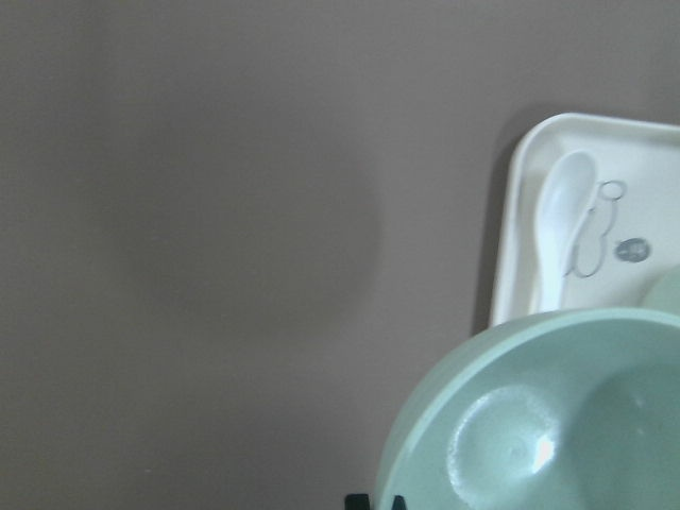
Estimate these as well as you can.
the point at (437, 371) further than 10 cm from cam yes
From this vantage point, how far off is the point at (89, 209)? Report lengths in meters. 0.249 m
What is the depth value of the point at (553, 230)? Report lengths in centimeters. 29.8 cm
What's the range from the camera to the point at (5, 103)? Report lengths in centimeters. 23.4 cm
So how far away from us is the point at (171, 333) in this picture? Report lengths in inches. 10.5 in
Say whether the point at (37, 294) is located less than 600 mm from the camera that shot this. yes
